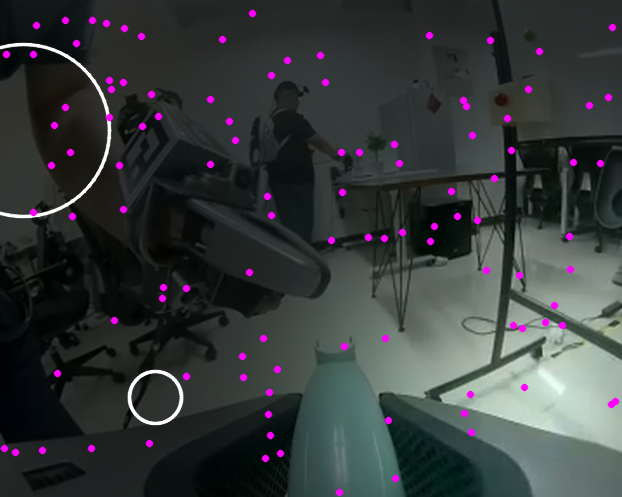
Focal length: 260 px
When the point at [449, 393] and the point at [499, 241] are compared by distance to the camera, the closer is the point at [449, 393].
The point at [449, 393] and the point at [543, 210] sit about 3.57m from each other.
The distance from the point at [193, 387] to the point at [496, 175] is 2.03m.
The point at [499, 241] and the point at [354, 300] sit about 1.99m from each other.
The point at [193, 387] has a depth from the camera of 1.31m.
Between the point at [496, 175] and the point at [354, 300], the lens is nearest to the point at [496, 175].
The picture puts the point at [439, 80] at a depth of 2.91m.
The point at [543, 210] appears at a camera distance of 2.90m.
